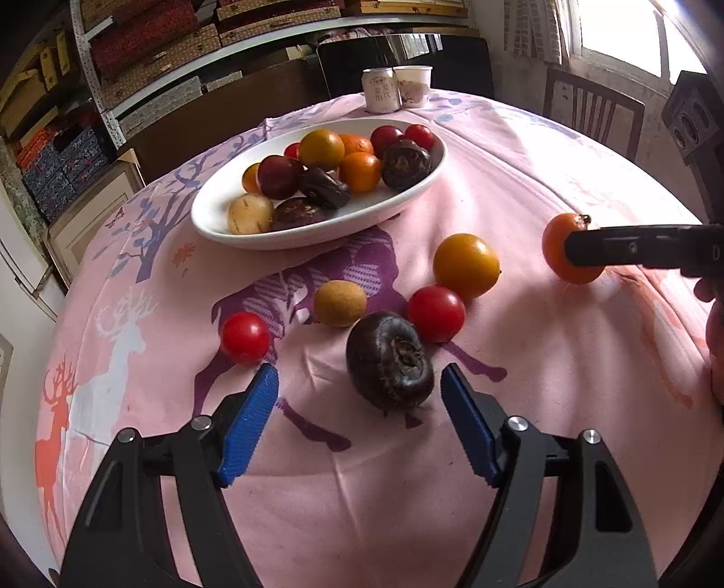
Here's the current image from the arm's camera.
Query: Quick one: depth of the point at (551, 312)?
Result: 13.5 centimeters
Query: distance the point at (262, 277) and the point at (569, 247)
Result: 19.8 centimeters
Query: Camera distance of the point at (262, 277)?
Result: 19.7 centimeters
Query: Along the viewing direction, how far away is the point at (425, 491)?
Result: 9.5 centimeters
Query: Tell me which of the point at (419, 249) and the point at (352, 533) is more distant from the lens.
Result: the point at (419, 249)
